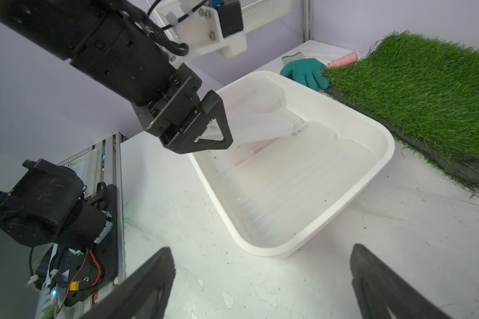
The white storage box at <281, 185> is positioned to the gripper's right.
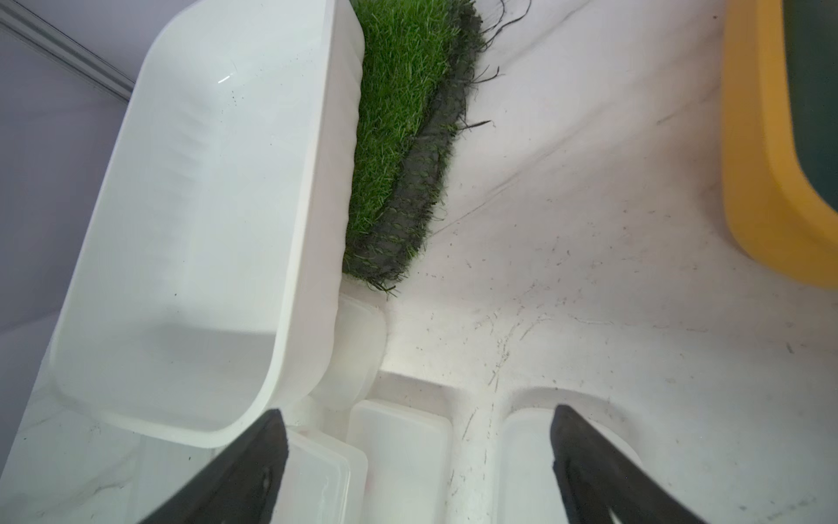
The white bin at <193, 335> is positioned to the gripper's left.
